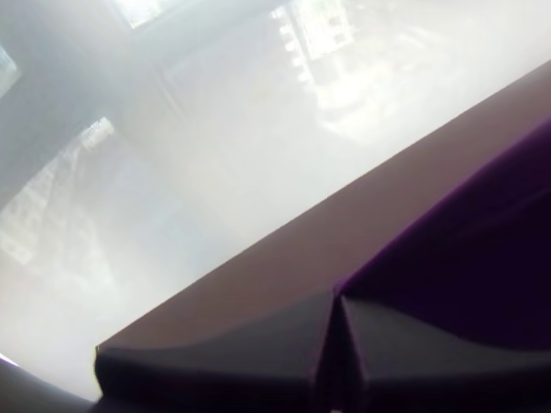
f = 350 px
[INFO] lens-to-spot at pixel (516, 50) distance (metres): 0.415
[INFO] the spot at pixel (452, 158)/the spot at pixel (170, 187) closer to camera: spot at pixel (452, 158)
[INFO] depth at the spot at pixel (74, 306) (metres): 0.512
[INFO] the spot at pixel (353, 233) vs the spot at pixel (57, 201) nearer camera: spot at pixel (353, 233)
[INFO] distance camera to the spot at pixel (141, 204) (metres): 0.451
